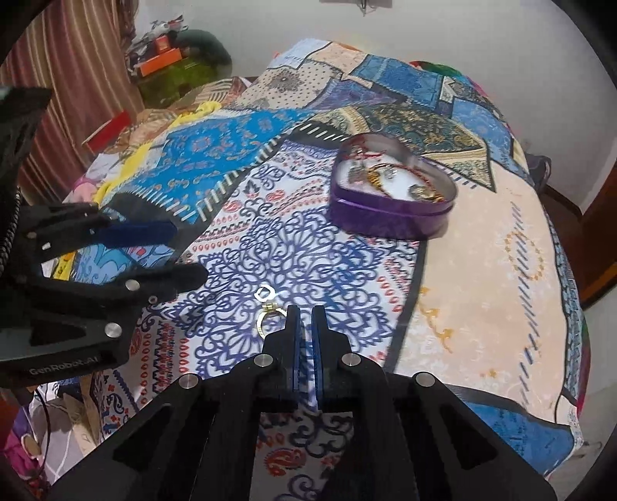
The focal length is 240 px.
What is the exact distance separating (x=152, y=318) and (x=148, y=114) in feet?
3.558

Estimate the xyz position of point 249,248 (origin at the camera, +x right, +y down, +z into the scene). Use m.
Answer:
(-0.036, -0.004, 0.166)

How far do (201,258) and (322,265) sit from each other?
0.305ft

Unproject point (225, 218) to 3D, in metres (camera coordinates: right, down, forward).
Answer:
(-0.063, -0.031, 0.194)

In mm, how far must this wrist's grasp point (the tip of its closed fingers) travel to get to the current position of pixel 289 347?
42

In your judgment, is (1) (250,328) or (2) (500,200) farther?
(2) (500,200)

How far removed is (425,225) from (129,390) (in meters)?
0.215

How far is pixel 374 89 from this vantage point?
468mm

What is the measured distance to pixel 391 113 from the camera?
256mm

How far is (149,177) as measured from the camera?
22.8 centimetres

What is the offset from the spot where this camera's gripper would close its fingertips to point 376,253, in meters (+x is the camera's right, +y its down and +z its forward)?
(0.047, -0.037, 0.017)

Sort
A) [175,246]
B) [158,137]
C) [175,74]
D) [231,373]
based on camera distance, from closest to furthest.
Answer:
[231,373] → [175,246] → [158,137] → [175,74]

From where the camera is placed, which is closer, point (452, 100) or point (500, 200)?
point (500, 200)

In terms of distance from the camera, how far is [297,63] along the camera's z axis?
50.7 cm

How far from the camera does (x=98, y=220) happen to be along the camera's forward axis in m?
0.110

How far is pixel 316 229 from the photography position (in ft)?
0.534

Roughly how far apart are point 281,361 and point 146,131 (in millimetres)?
978

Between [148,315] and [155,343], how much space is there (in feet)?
0.077

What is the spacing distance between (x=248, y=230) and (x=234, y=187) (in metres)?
0.052

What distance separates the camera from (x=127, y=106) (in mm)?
1135

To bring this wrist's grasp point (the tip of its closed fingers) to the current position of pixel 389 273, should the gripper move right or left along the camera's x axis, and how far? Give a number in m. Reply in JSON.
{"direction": "right", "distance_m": 0.052}

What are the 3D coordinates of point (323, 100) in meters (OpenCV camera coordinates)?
(0.054, -0.357, 0.468)

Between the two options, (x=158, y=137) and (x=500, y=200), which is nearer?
(x=500, y=200)

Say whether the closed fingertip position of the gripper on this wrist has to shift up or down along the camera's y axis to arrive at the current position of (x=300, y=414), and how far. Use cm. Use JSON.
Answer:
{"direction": "down", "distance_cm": 3.6}

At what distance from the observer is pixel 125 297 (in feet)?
0.261

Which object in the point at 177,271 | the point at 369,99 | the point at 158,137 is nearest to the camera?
the point at 177,271

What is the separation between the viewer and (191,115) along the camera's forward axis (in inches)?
19.29
